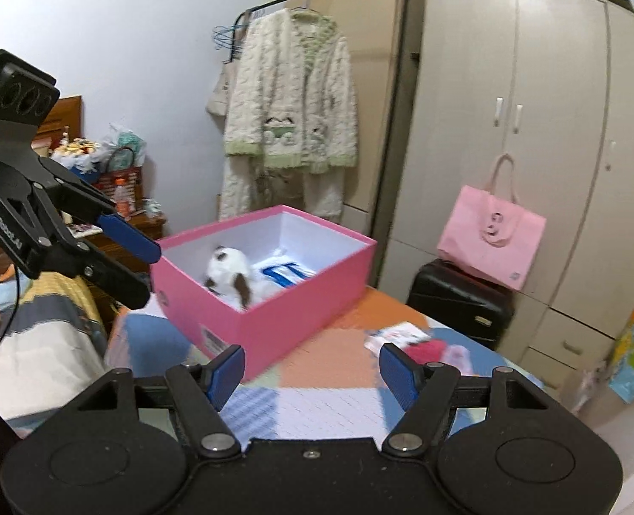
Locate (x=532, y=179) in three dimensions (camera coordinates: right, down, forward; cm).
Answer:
(71.8, -27.2, 85.9)

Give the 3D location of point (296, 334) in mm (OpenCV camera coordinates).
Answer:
(-27, 99, 400)

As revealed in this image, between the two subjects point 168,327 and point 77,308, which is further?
point 77,308

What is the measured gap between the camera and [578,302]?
0.838 metres

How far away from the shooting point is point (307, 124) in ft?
3.757

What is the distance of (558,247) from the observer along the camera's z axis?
855 mm

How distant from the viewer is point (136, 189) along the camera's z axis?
3.828 ft

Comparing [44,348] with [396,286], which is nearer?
[44,348]

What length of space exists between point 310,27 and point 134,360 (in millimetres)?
1229

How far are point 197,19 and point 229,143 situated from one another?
2.818 feet

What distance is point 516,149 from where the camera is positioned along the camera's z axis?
86.3 cm

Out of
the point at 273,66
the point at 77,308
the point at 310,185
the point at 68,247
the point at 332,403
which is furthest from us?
the point at 310,185

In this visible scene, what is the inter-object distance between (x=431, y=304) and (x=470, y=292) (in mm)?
138

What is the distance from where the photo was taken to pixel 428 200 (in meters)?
1.119

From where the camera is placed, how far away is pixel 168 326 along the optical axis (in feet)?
1.346

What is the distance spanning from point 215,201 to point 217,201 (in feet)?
0.070

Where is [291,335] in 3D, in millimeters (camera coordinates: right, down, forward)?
(-32, 97, 390)

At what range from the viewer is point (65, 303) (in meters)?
0.737

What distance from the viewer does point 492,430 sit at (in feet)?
0.165

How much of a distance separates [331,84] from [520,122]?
0.727 m

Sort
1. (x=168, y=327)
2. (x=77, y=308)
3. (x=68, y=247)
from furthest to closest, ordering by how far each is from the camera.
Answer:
1. (x=77, y=308)
2. (x=168, y=327)
3. (x=68, y=247)

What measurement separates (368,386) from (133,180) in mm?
1299

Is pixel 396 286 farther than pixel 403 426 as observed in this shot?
Yes
